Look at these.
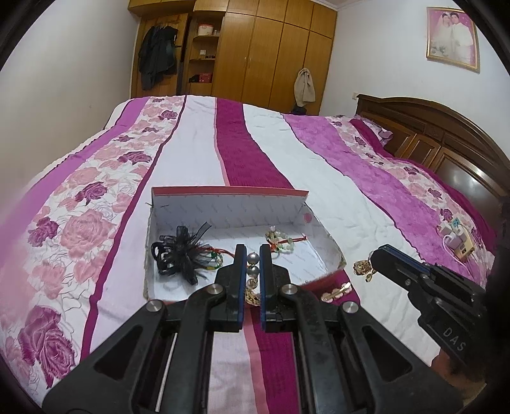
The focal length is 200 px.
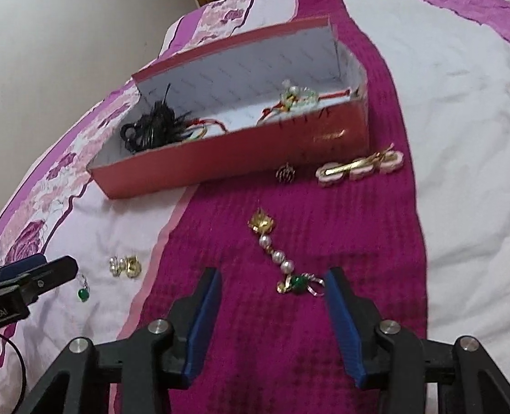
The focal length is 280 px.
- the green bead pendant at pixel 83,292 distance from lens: 20.0 cm
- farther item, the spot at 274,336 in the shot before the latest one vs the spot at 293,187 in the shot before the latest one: the spot at 293,187 in the shot before the latest one
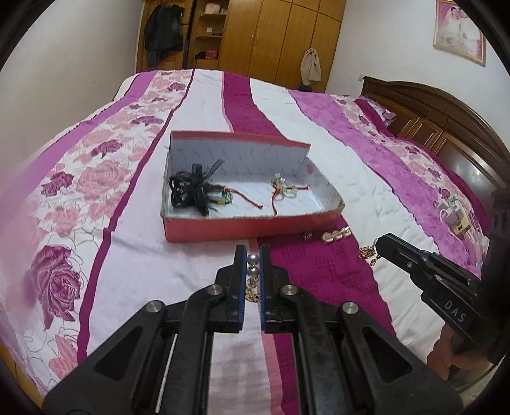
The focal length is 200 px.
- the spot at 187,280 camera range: 19.7 cm
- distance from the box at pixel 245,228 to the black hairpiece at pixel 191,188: 9.4 cm
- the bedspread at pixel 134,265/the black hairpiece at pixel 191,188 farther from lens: the black hairpiece
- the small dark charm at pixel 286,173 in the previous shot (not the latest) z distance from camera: 20.3 cm
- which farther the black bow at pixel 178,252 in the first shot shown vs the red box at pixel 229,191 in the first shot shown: the red box
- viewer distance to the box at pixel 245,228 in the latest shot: 24.0 cm
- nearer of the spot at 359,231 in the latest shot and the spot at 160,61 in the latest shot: the spot at 359,231 in the latest shot
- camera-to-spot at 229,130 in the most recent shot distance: 54.8 cm
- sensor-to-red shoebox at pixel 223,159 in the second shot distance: 21.4 cm
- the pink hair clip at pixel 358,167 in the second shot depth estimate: 18.2 cm
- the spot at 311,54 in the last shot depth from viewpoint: 198.1 cm
